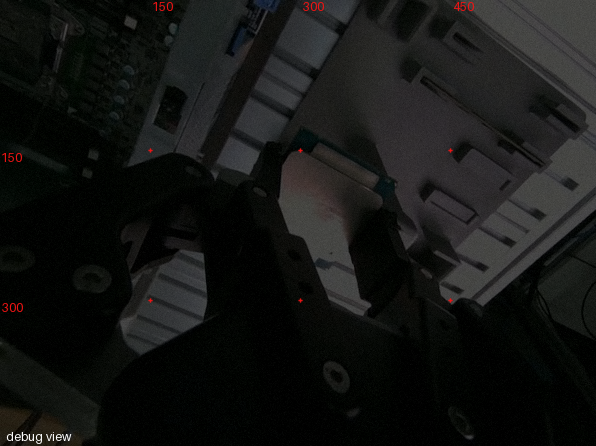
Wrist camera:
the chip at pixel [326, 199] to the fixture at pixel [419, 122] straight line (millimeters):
215
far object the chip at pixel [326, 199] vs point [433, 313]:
chip at pixel [326, 199]
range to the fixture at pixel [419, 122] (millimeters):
320
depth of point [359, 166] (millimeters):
141
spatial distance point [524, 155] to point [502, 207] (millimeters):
75
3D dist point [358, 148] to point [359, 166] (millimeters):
198
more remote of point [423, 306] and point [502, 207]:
point [502, 207]
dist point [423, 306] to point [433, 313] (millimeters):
3
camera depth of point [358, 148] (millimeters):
331
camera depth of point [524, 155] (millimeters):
310
